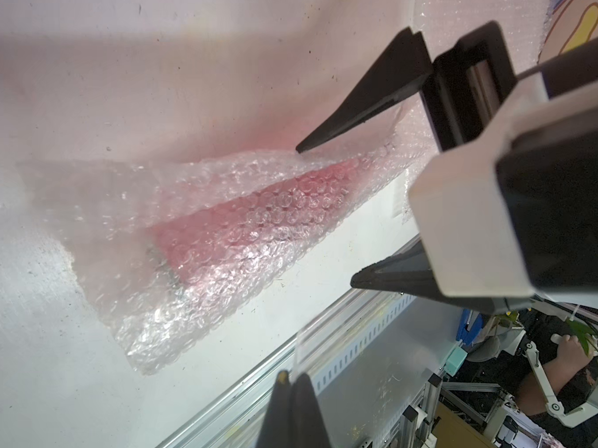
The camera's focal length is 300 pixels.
The point at (296, 44) appears at a camera distance of 207 mm.
The depth of the point at (446, 358) exceeds that of the point at (322, 56) by 622 mm.
Weighing the point at (95, 97) against the point at (109, 391) for camera distance, the nearer is the point at (95, 97).
The point at (30, 124) is at a depth of 129 mm.
